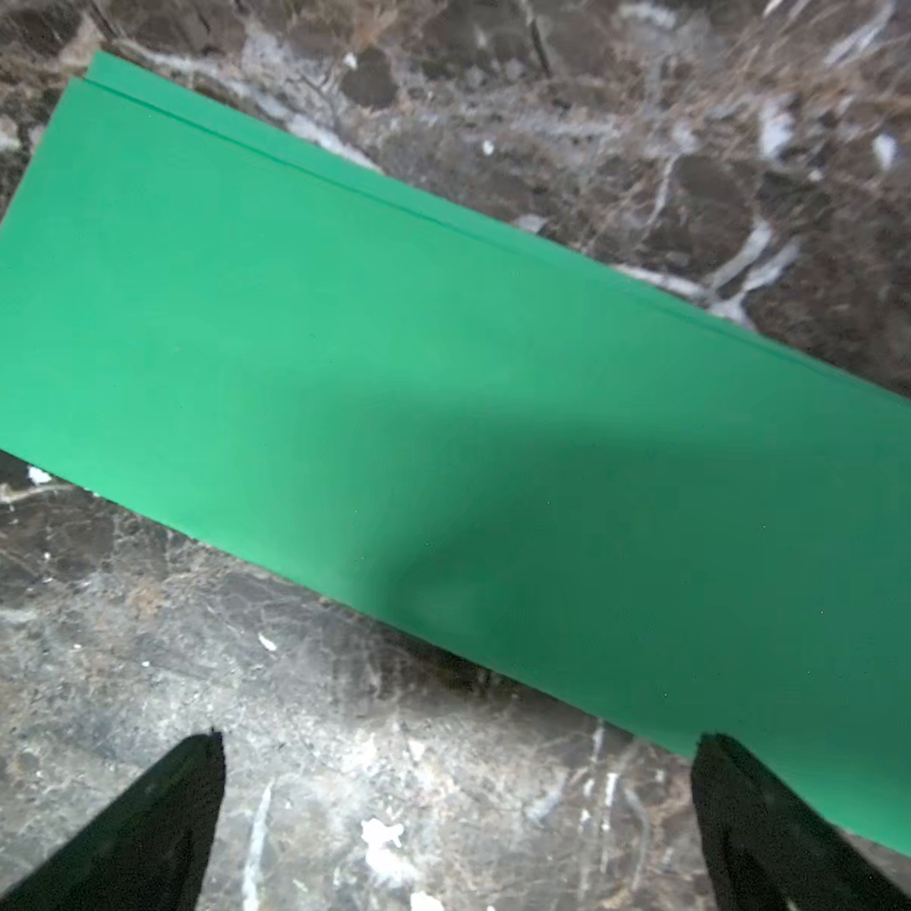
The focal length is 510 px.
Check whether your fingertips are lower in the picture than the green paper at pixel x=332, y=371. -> yes
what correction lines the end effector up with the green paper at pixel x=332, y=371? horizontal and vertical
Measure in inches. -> 1.4 to the left / 1.8 up
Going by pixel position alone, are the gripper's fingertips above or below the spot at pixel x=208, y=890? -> above
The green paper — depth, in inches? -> 5.7
